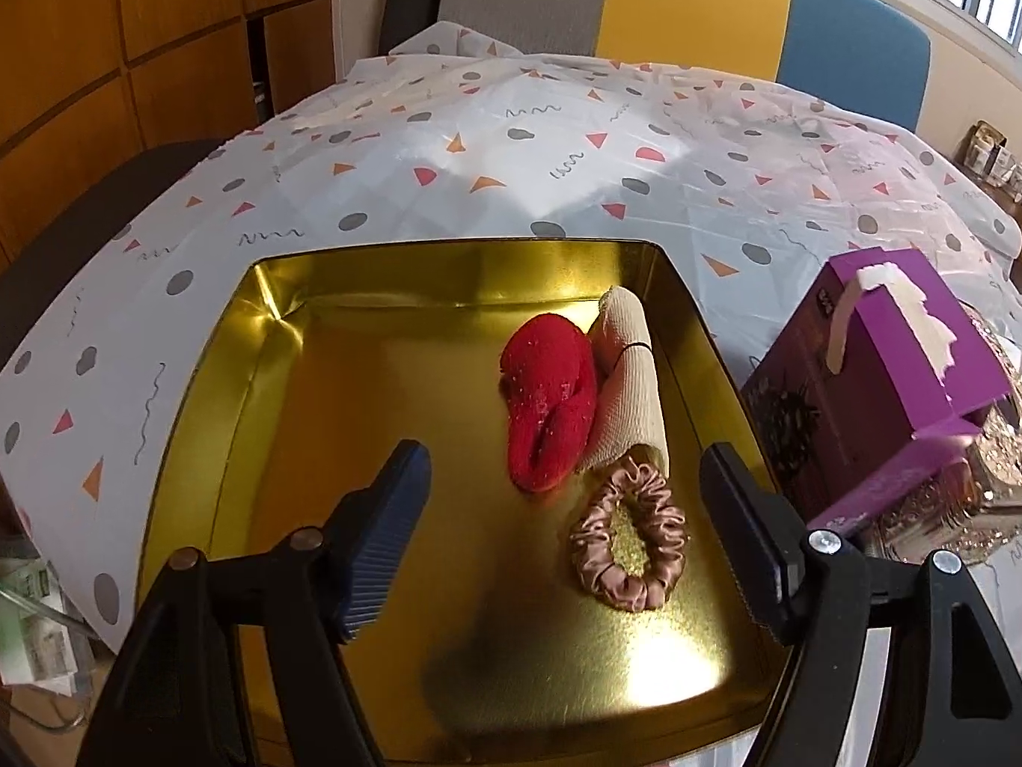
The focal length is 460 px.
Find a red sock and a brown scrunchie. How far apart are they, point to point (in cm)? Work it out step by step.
Red sock: pixel (548, 369), depth ~ 22.8 cm
Brown scrunchie: pixel (661, 524), depth ~ 19.2 cm
Offset in the image plane ~ 8.6 cm
Depth offset = 22.8 - 19.2 = 3.6 cm
Straight-line distance = sqrt(offset in the image plane**2 + depth offset**2) = sqrt(8.6**2 + 3.6**2) = 9.3 cm
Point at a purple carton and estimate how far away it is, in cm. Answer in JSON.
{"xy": [851, 440], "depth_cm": 15.9}
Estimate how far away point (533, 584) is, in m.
0.183
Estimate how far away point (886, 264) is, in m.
0.168
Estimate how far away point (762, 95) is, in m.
0.741
